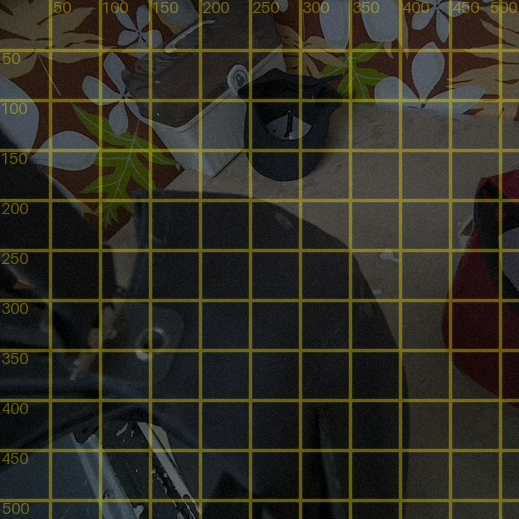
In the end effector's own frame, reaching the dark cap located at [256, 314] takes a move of 10 millimeters left, 37 millimeters up and 6 millimeters forward.
